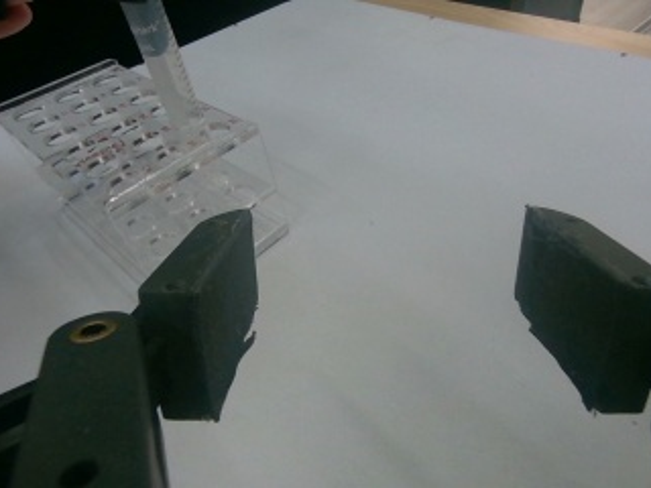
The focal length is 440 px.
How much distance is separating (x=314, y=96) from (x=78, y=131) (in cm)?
19.6

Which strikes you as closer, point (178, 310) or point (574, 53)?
point (178, 310)

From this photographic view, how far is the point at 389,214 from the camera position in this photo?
263 millimetres

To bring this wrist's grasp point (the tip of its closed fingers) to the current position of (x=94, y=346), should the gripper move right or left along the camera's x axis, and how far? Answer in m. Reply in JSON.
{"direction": "left", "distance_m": 0.050}

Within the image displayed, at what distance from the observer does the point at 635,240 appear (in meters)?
0.217

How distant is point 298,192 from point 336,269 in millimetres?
75

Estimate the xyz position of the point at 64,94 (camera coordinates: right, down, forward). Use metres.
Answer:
(-0.159, -0.091, 0.280)

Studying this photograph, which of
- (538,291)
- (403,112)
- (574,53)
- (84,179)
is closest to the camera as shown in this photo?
(538,291)

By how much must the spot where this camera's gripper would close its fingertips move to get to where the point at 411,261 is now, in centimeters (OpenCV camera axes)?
(3.0, 0.3, 12.3)

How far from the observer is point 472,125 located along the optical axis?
12.38 inches

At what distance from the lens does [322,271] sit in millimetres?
240

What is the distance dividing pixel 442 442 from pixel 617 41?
443 millimetres

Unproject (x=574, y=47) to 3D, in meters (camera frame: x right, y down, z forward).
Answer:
(0.220, -0.174, 0.374)

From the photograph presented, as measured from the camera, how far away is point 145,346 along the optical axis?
7.2 cm

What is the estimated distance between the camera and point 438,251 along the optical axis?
0.236m

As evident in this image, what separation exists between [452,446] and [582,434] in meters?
0.049

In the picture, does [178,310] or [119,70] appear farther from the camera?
[119,70]

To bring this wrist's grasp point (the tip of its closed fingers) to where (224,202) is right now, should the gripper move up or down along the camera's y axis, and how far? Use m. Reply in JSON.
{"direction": "up", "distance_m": 0.029}

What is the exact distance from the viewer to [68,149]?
23.3cm

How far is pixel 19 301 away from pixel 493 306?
0.258 m

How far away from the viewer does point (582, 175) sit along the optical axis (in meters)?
0.259

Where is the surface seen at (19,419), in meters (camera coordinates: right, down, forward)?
(-0.043, 0.025, 0.065)

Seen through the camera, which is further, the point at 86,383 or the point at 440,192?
the point at 440,192

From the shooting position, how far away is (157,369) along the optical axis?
0.073 meters

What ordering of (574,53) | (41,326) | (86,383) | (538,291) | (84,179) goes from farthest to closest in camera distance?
1. (574,53)
2. (41,326)
3. (84,179)
4. (538,291)
5. (86,383)

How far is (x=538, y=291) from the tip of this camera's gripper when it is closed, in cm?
3.6

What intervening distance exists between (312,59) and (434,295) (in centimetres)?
30.9
